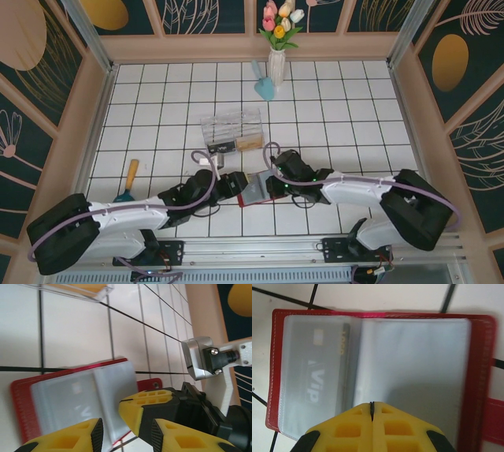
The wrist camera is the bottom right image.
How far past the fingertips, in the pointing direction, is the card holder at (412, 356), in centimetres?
1.6 cm.
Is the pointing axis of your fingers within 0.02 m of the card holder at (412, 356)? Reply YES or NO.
NO.
